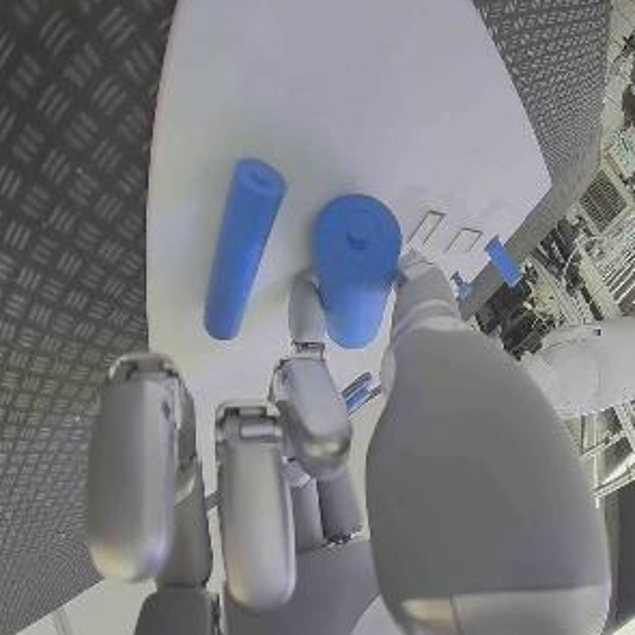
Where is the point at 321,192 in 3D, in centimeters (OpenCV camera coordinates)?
(0.1, -3.5, 10.0)

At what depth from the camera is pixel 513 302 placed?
154.1 cm

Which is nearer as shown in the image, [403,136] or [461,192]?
[403,136]

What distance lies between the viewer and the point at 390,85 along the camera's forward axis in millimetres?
79

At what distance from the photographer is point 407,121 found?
0.094 metres

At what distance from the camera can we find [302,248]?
0.116m

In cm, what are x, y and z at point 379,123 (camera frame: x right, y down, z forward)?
(1.9, -5.3, 8.9)

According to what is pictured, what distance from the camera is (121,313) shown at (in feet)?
0.307

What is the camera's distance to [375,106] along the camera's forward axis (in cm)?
8.3

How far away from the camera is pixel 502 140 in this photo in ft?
0.444

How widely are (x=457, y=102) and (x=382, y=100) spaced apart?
0.040 metres

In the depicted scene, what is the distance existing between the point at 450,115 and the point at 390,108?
0.035 meters

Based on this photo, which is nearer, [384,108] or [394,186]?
[384,108]

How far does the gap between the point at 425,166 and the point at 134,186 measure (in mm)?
110

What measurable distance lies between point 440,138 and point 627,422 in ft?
4.764

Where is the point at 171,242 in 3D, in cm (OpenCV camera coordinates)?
(-4.5, -1.9, 8.5)

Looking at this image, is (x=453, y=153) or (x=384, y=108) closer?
(x=384, y=108)

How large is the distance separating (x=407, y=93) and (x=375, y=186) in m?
0.033

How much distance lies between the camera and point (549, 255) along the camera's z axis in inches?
24.42

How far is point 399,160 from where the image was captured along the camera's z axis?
0.349ft

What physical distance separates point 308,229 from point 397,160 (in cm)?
4.0
